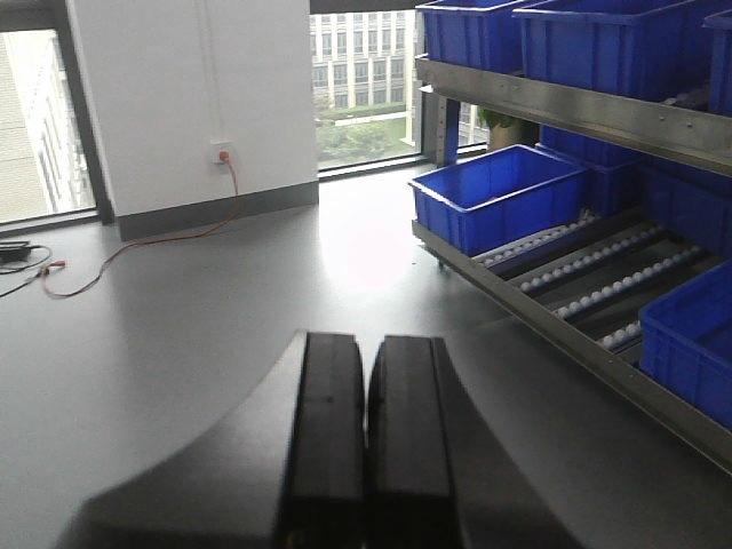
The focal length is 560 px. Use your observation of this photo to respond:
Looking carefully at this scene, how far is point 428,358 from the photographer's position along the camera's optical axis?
10.7cm

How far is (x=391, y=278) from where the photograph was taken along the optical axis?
84.05 inches

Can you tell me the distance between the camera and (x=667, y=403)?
1.224 meters

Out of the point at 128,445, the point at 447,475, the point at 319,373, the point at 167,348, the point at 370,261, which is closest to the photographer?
the point at 447,475

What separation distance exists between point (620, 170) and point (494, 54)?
638 millimetres

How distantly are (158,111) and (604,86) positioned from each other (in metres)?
1.802

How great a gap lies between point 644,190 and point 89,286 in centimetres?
198.5

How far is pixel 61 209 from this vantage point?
2.645m

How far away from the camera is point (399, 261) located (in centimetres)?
225.0

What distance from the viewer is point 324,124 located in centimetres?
303.8

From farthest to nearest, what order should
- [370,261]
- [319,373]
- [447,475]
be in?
[370,261]
[319,373]
[447,475]

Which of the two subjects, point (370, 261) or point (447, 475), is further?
point (370, 261)

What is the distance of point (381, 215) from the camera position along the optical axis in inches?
105.51

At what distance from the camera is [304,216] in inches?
107.27

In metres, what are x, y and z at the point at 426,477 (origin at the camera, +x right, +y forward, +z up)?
(0.010, 0.077, -0.031)

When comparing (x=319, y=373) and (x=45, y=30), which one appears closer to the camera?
(x=319, y=373)

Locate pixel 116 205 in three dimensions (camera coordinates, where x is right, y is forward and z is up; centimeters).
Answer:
(-101.0, 242.0, 18.8)

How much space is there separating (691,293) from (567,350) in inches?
15.31

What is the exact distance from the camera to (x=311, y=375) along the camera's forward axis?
0.335 ft

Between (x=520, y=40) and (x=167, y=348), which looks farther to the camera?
(x=167, y=348)

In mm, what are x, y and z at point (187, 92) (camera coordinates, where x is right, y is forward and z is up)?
(-701, 2393, 663)

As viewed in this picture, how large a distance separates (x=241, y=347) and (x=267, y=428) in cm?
173.1

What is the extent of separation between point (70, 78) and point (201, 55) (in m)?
0.544
